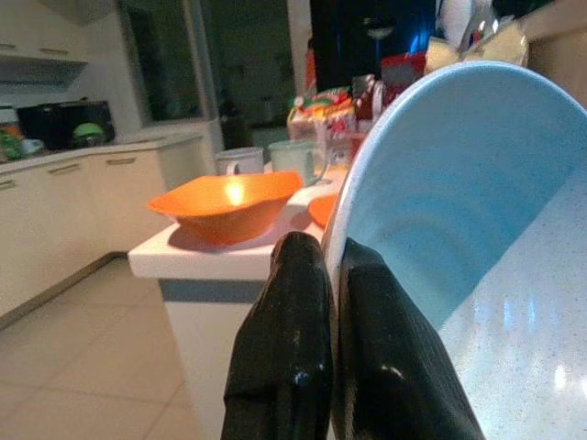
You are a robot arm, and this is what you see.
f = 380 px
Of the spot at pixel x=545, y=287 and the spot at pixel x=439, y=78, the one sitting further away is the spot at pixel x=545, y=287.
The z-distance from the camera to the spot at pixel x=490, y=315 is 6 inches.
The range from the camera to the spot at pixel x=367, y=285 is 3 inches.
